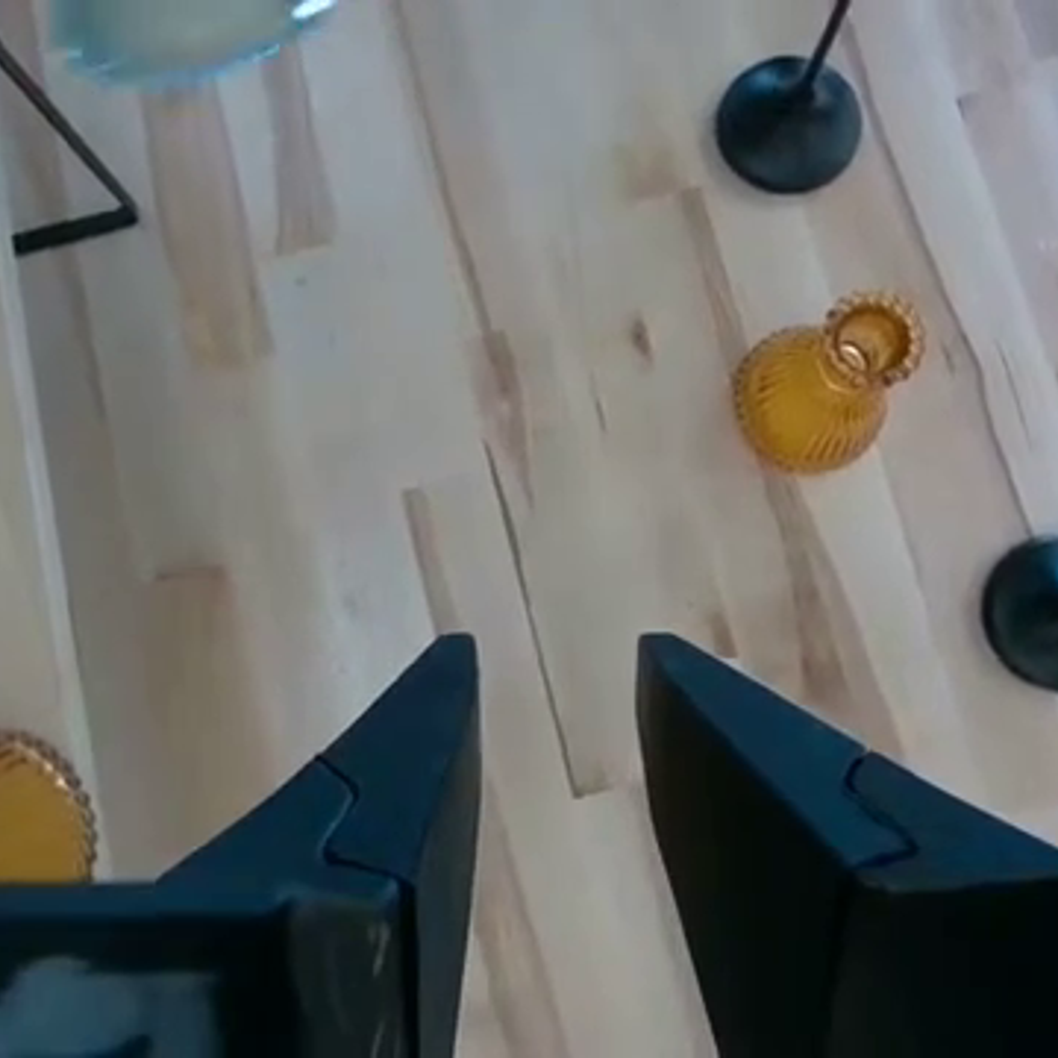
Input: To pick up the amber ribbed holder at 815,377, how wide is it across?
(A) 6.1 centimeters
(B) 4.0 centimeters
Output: A
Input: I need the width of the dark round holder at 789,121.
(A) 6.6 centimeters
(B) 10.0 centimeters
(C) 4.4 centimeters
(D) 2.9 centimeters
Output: A
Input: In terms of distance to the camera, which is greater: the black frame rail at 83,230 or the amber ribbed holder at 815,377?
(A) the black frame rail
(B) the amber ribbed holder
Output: A
